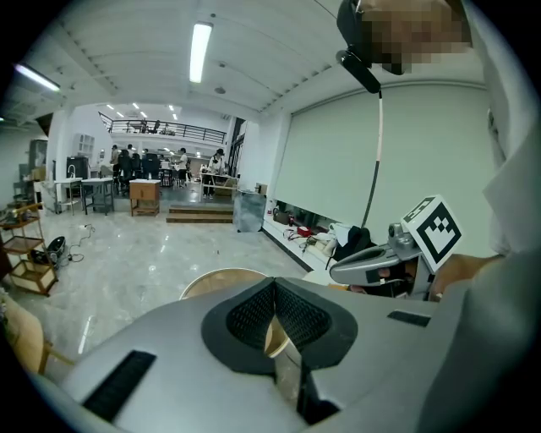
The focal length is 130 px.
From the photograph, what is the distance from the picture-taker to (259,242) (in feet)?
7.267

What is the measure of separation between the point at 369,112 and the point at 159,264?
10.002 ft

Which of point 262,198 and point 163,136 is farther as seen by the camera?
point 163,136

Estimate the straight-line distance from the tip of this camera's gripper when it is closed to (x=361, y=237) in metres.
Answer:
1.252

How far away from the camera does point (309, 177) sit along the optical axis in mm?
1906

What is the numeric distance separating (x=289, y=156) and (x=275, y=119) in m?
1.027

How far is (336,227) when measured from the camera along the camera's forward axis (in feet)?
4.323

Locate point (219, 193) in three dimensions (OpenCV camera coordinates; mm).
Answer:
(-1764, -750, 4095)

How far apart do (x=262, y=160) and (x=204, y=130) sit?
3470 millimetres

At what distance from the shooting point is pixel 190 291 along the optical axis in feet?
1.860

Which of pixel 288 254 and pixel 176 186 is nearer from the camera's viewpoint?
pixel 288 254

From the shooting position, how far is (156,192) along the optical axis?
2.135 meters

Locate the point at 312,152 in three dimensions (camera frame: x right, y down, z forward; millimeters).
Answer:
(638, -992, 1849)

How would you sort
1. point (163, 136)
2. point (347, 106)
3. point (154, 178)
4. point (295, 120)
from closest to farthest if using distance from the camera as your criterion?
point (347, 106) < point (295, 120) < point (154, 178) < point (163, 136)

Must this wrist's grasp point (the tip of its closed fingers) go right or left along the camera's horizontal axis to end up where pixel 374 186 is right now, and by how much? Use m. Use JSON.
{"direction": "right", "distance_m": 1.111}

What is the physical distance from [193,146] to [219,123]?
1.385m

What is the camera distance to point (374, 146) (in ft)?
3.628

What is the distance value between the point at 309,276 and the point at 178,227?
2.312 meters

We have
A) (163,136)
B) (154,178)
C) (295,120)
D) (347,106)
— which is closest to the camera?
(347,106)

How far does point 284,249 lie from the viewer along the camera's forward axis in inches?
80.94

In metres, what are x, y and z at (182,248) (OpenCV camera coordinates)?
(-1.236, 0.453, 1.528)

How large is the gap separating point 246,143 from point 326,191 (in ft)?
10.561

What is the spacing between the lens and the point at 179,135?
3.860m

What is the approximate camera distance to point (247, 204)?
2.359m

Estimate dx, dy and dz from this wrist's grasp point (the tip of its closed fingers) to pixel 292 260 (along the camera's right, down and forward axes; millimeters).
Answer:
(295, 628, 1731)

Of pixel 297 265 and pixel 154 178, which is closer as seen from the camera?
pixel 297 265

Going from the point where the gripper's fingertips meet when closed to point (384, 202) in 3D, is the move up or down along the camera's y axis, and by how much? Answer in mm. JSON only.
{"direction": "up", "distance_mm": 188}
